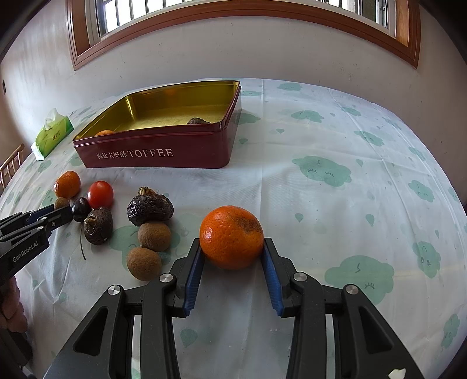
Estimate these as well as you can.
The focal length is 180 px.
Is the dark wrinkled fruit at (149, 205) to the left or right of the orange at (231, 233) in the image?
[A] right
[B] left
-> B
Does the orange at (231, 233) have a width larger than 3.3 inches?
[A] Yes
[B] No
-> B
